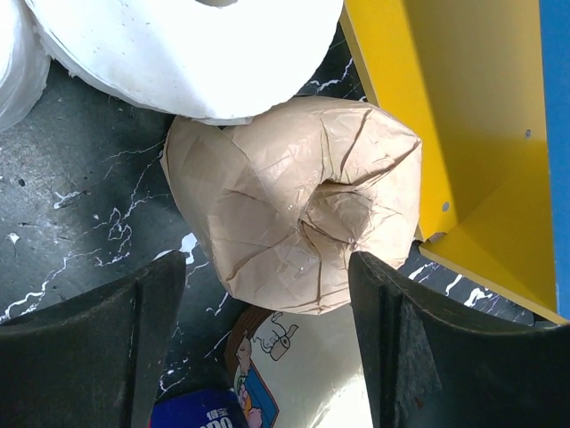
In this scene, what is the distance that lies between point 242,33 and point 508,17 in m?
0.294

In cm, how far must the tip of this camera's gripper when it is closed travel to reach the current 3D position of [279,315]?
11.6

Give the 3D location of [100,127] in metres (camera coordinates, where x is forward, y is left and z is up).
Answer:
(0.197, 0.105, 0.051)

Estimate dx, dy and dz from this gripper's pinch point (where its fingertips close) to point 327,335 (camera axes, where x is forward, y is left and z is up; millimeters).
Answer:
(71, -34, -58)

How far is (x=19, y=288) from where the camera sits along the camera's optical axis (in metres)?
0.204

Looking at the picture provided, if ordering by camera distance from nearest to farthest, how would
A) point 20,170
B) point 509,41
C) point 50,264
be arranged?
point 20,170, point 50,264, point 509,41

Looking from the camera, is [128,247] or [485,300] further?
[485,300]

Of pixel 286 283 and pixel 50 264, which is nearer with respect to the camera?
pixel 286 283

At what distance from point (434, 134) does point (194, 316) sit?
0.249m

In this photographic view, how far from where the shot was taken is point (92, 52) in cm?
10.4

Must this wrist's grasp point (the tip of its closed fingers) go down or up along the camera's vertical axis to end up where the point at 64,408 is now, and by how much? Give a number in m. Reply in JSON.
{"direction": "down", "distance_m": 0.020}

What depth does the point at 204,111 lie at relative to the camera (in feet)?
0.404

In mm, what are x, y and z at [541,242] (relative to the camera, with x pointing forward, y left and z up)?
(293, -217, -21)

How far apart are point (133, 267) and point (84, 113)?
99 millimetres

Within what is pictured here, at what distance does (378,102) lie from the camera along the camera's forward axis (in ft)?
0.872

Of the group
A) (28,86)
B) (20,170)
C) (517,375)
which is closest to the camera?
(517,375)

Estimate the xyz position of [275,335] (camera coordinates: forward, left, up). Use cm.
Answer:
(24.2, 0.7, -8.2)

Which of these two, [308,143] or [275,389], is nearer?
[308,143]

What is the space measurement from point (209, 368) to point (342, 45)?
27.0cm

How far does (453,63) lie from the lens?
0.940 ft

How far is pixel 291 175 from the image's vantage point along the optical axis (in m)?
0.122

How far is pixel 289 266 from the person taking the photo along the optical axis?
0.135 meters

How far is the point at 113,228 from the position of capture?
218mm

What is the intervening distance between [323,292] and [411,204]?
0.179 ft

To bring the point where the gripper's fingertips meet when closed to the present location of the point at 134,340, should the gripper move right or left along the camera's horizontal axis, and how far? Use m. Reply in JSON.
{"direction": "left", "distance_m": 0.033}

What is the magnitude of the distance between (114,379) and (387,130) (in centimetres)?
12.4

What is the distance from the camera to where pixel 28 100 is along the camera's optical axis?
0.149 m
